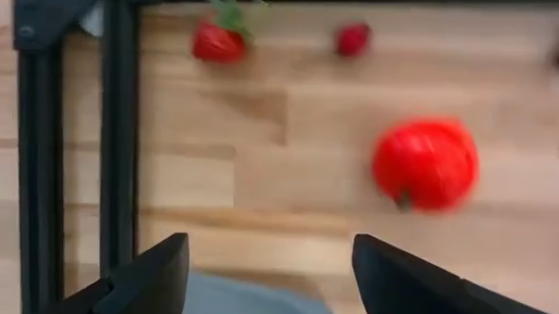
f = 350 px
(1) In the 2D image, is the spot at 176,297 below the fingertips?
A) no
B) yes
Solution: B)
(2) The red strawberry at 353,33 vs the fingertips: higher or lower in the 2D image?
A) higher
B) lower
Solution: A)
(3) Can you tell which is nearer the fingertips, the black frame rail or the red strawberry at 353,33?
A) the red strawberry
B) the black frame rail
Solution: A)
